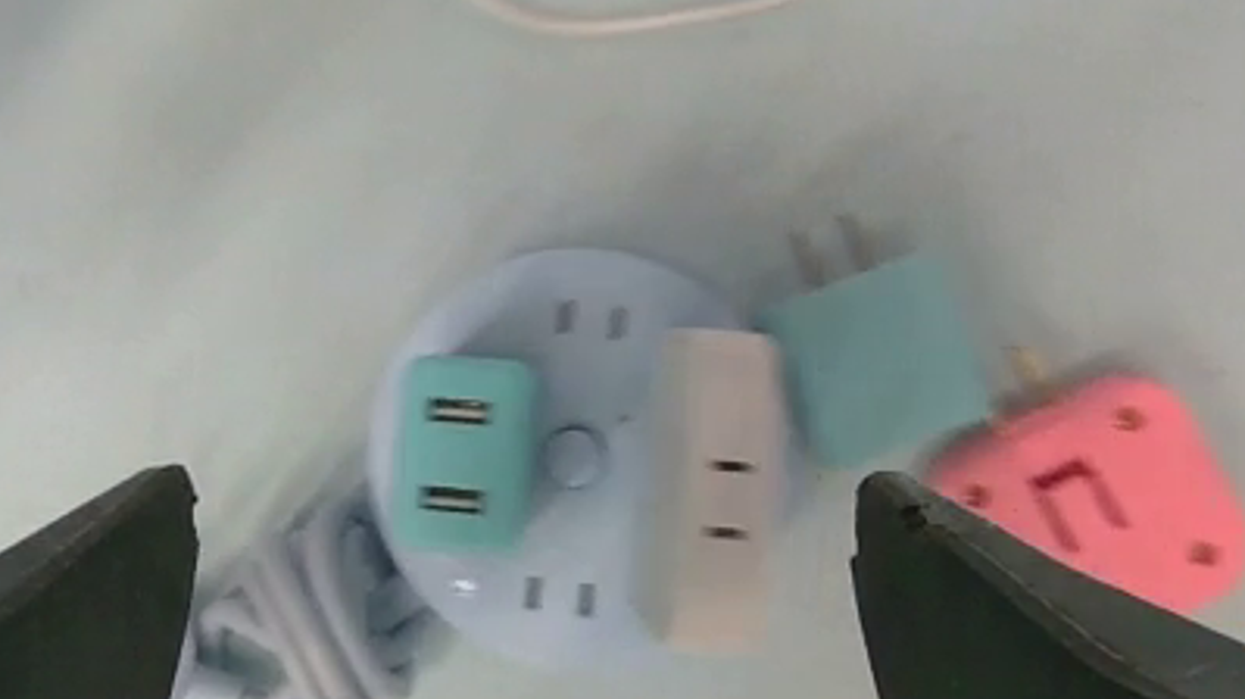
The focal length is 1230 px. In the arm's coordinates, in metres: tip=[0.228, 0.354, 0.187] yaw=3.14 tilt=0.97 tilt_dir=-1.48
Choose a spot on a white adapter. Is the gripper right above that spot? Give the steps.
White adapter: at (716, 410)
Going straight down, the gripper lands at: (614, 468)
Gap right in the image ≈ 0.024 m
Gap up in the image ≈ 0.012 m
Image right, in the arm's axes = (cos(yaw), sin(yaw)) = (cos(3.14), sin(3.14)) = (-1.000, 0.002)
Image up, in the arm's axes = (-sin(yaw), cos(yaw)) = (-0.002, -1.000)
Move = gap right * image right + gap up * image up = 0.024 * (-1.000, 0.002) + 0.012 * (-0.002, -1.000) = (-0.024, -0.012) m
New position = tip + move = (0.228, 0.354) + (-0.024, -0.012) = (0.204, 0.342) m
Distance to move = sqrt((-0.024)^2 + (-0.012)^2) = 0.027 m
Lined up (within 0.02 m)? 0.027 >= 0.02, so no
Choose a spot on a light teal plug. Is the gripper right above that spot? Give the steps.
Light teal plug: at (466, 441)
Going straight down, the gripper lands at: (614, 468)
Gap right in the image ≈ -0.026 m
Gap up in the image ≈ 0.006 m
Image right, in the arm's axes = (cos(yaw), sin(yaw)) = (cos(3.14), sin(3.14)) = (-1.000, 0.002)
Image up, in the arm's axes = (-sin(yaw), cos(yaw)) = (-0.002, -1.000)
Move = gap right * image right + gap up * image up = -0.026 * (-1.000, 0.002) + 0.006 * (-0.002, -1.000) = (0.026, -0.006) m
New position = tip + move = (0.228, 0.354) + (0.026, -0.006) = (0.254, 0.348) m
Distance to move = sqrt(0.026^2 + (-0.006)^2) = 0.027 m
Lined up (within 0.02 m)? 0.027 >= 0.02, so no
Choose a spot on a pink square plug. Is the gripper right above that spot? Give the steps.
Pink square plug: at (1103, 472)
Going straight down, the gripper lands at: (614, 468)
Gap right in the image ≈ 0.115 m
Gap up in the image ≈ -0.003 m
Image right, in the arm's axes = (cos(yaw), sin(yaw)) = (cos(3.14), sin(3.14)) = (-1.000, 0.002)
Image up, in the arm's axes = (-sin(yaw), cos(yaw)) = (-0.002, -1.000)
Move = gap right * image right + gap up * image up = 0.115 * (-1.000, 0.002) + (-0.003) * (-0.002, -1.000) = (-0.115, 0.003) m
New position = tip + move = (0.228, 0.354) + (-0.115, 0.003) = (0.113, 0.357) m
Distance to move = sqrt((-0.115)^2 + 0.003^2) = 0.115 m
Lined up (within 0.02 m)? 0.115 >= 0.02, so no
